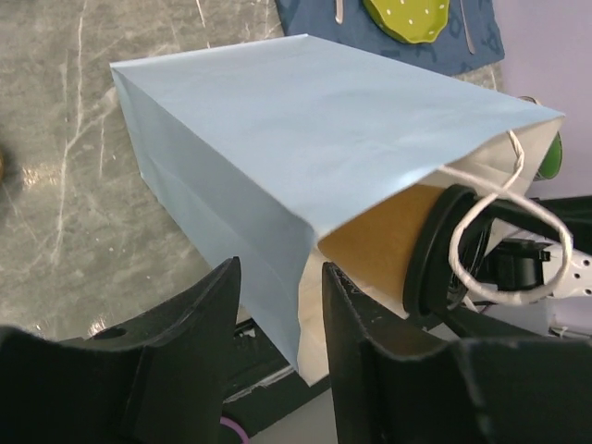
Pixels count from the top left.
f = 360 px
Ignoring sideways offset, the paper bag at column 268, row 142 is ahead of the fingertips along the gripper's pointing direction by 6.9 centimetres.
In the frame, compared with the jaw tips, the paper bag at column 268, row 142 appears higher.
